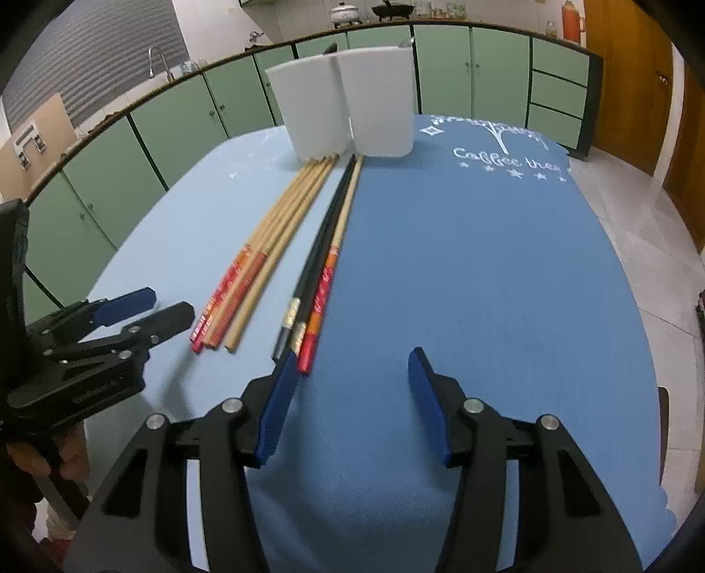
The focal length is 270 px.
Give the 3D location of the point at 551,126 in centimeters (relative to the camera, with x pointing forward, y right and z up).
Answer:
(111.2, 123.9, 101.0)

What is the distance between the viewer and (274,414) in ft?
0.265

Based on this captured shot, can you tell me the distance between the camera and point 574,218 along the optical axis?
0.575ft

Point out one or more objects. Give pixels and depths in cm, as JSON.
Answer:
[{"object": "dark chopsticks", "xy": [317, 256], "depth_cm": 18.5}]

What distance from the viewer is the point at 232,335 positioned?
0.502ft

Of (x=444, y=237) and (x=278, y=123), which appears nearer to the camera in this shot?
(x=444, y=237)

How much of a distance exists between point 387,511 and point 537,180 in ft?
0.978

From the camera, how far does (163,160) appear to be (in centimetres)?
106.4

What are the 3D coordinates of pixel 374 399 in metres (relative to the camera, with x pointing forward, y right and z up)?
(0.124, 0.010, -0.054)

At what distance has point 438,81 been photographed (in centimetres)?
129.2

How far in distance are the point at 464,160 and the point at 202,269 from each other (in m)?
0.276

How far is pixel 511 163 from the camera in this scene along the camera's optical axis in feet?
0.774

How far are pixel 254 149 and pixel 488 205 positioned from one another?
348mm

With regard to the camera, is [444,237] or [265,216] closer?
[444,237]

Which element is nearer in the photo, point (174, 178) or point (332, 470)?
point (332, 470)

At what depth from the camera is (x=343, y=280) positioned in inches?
6.80

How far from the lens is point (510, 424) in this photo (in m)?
0.067

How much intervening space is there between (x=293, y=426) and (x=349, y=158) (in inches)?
10.56
